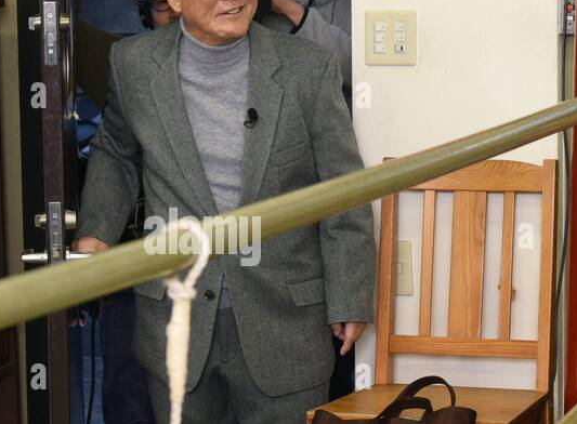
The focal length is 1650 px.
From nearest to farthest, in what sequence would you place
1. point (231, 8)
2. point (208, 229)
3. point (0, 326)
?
point (0, 326) < point (208, 229) < point (231, 8)

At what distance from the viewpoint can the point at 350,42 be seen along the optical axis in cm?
466

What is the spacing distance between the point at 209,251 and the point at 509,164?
248 cm

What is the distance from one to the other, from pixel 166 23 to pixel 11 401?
136cm

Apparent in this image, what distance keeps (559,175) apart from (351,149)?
485 millimetres

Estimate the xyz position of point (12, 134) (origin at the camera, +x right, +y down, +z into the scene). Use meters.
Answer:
(-0.88, -0.25, 5.25)

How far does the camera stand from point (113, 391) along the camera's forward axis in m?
5.06

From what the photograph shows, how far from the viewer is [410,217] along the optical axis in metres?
3.99

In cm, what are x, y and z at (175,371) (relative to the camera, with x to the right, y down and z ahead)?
(-10, 14, 149)

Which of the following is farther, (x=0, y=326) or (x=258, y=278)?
(x=258, y=278)

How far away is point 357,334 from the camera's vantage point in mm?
3911

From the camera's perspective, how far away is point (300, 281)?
3.89 m

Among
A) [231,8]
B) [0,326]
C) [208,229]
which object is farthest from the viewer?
[231,8]

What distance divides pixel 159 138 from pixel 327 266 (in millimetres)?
497

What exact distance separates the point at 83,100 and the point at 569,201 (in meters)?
1.88

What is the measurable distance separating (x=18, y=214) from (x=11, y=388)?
56 centimetres

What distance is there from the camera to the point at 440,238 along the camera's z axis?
3.97 m

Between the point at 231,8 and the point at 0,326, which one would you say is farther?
the point at 231,8

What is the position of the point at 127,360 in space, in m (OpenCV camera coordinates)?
(-0.50, 0.46, 5.10)

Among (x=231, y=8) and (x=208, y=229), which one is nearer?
(x=208, y=229)

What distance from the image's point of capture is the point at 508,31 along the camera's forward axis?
389cm

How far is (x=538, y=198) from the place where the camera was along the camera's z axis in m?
3.89

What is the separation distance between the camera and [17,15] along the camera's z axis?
520 centimetres
